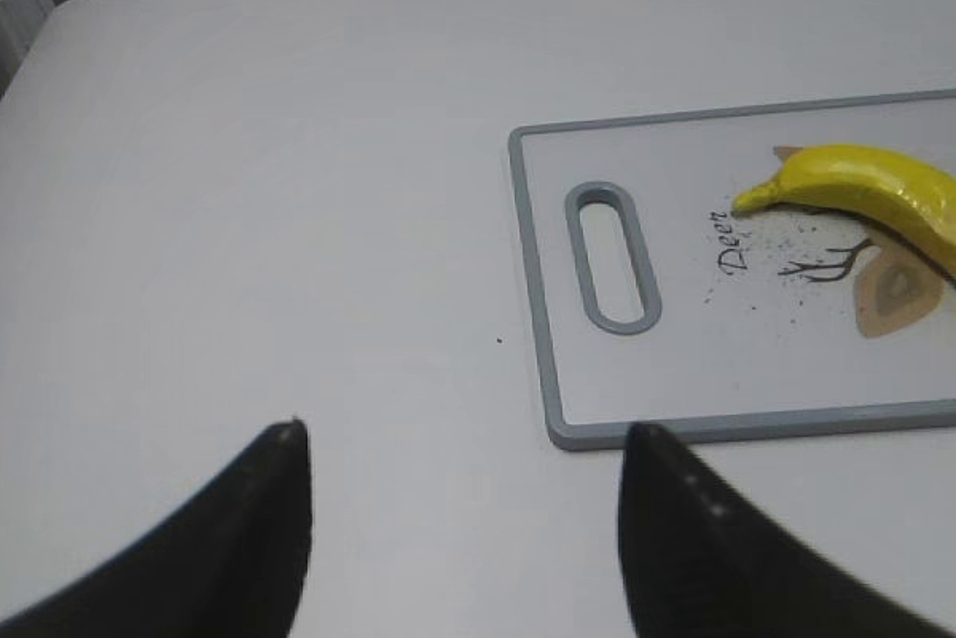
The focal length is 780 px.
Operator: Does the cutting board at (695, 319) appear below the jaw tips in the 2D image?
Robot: no
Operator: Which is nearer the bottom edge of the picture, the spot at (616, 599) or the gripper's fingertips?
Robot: the spot at (616, 599)
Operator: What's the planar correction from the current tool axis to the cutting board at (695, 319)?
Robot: right 12 cm; down 9 cm
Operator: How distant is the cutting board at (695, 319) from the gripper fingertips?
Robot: 31 cm
